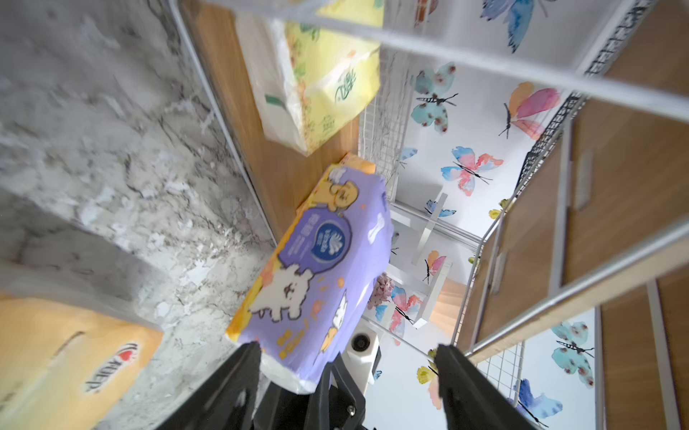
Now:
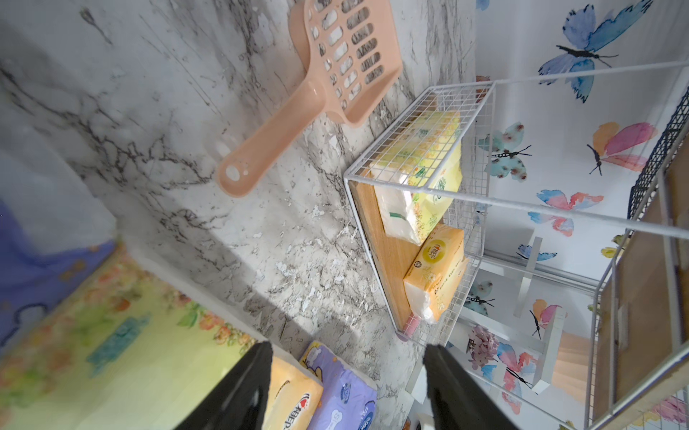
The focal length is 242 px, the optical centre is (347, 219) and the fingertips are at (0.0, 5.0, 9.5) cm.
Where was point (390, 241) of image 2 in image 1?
[274, 151]
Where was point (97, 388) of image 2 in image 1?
out of view
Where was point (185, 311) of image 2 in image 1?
out of view
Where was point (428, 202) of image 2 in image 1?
[325, 96]
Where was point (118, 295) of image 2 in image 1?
out of view
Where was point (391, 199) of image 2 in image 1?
[263, 66]
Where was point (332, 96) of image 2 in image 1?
out of view
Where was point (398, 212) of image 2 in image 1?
[275, 94]
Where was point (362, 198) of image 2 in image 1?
[215, 59]
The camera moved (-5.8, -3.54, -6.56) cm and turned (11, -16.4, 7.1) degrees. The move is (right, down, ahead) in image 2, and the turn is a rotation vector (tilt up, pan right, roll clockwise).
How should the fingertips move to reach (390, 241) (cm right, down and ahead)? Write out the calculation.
In image 1: (274, 151)
Lens distortion: small
With the camera's turn undone = (274, 151) rotated by (-11, 16.4, -7.1) degrees = (342, 206)
Disparity in x = 342 - 390 = -48 px
Pixels from centre = 342 - 347 = -5 px
Depth = (focal length * move right - pixels from centre * move ahead) / disparity = (242 * (-5.8) - (-5) * (-6.56)) / (-48) = (-1403.6 - 32.8) / (-48) = -1436.4 / (-48) = 29.9 cm
Right of the camera = (x - centre x) * depth / focal length = (390 - 347) * 29.9 / 242 = 5.3 cm
Down from the camera = (y - centre y) * depth / focal length = (241 - 219) * 29.9 / 242 = 2.7 cm
Offset = (right, down, depth) - fingertips = (5.3, 2.7, 29.9) - (0.0, 5.0, 9.5) = (5.3, -2.3, 20.4) cm
Between the fingers? no
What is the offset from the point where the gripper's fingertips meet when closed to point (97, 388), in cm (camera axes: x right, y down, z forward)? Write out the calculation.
In image 1: out of view, so can't triangulate
Depth by eye ~ 8.3 cm
Right of the camera ~ -8.6 cm
Down from the camera ~ 5.4 cm
Offset = (right, down, depth) - fingertips = (-8.6, 5.4, 8.3) - (0.0, 5.0, 9.5) = (-8.6, 0.4, -1.2) cm
Between the fingers? no
